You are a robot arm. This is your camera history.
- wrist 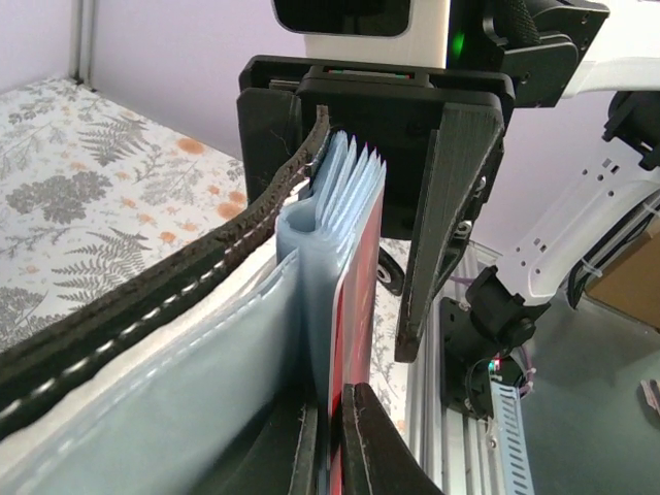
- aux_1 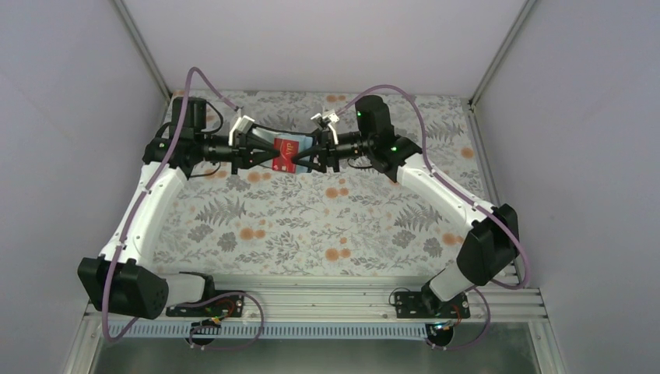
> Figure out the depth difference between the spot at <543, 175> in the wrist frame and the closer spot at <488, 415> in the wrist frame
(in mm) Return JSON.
{"answer_mm": 229}
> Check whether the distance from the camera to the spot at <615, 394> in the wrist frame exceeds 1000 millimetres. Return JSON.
{"answer": false}
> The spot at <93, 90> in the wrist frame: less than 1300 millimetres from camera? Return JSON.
{"answer": true}
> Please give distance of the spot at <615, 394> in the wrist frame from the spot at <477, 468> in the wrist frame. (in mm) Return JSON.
{"answer_mm": 350}
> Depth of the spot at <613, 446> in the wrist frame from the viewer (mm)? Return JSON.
{"answer_mm": 617}
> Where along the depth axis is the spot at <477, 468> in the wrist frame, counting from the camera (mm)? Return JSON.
{"answer_mm": 506}
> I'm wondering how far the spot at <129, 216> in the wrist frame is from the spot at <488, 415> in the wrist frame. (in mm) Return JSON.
{"answer_mm": 530}
